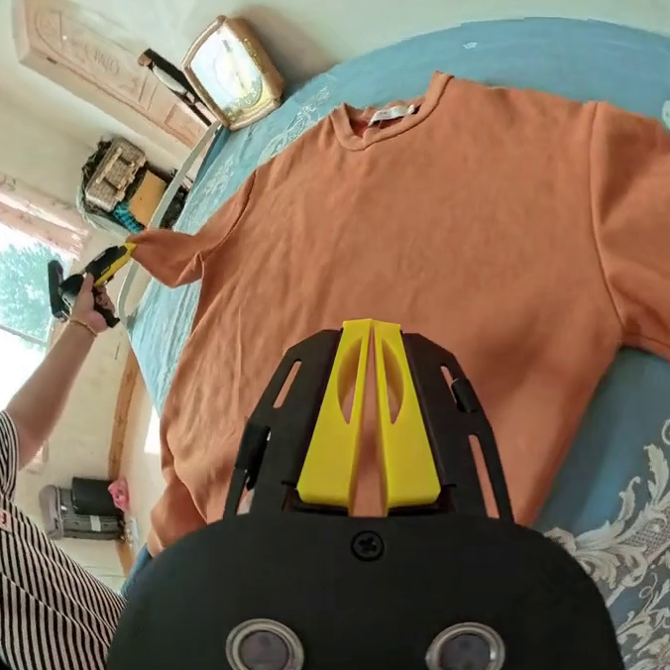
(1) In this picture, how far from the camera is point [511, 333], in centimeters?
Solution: 19.6
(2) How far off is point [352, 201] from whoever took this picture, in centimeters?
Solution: 37.9
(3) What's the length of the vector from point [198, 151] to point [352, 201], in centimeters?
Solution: 113.7
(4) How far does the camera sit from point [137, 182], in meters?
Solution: 2.046
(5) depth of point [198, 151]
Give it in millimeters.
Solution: 1038
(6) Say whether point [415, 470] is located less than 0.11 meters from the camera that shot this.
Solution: Yes
